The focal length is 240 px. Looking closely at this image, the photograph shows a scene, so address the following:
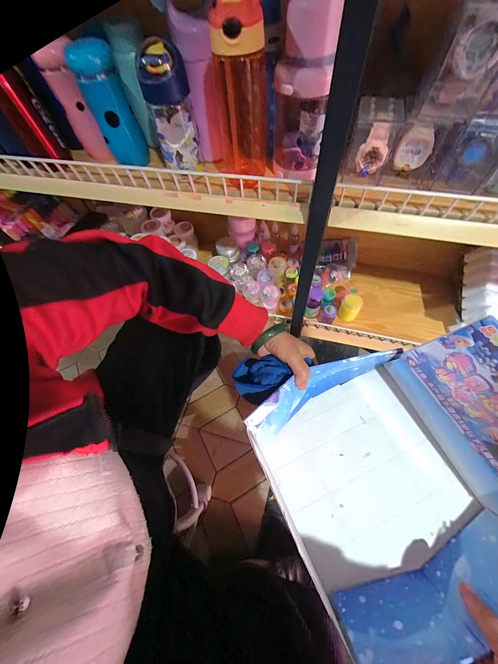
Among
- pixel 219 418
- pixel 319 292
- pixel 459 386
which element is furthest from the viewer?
pixel 219 418

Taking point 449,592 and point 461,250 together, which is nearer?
point 449,592

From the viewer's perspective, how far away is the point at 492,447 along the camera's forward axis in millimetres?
272

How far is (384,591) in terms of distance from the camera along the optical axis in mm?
311

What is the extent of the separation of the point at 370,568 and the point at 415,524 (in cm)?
8.9

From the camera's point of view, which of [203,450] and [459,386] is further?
[203,450]

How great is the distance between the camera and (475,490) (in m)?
0.350

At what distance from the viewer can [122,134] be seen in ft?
1.464

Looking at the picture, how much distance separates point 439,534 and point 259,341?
37.1 centimetres

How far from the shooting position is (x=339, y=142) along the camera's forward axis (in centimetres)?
29.2

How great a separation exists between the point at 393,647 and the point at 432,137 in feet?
2.041

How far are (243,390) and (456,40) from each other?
0.481 meters

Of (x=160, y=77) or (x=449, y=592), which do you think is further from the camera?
(x=160, y=77)

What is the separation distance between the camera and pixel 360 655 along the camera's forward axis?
0.842 feet

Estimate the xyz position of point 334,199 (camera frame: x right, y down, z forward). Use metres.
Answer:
(0.137, -0.214, 0.387)

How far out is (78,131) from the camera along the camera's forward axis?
0.476 m

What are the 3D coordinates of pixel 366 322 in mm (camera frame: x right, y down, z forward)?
(357, -29, 727)

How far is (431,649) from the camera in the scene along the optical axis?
25.1 centimetres

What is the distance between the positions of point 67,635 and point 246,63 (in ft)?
1.887

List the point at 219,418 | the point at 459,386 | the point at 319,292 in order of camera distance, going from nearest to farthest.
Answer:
the point at 459,386 → the point at 319,292 → the point at 219,418

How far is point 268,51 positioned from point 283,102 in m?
0.056

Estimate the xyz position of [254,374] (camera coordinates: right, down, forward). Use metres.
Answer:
(0.009, 0.068, 0.381)

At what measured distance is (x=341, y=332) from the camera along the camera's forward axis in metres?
0.701
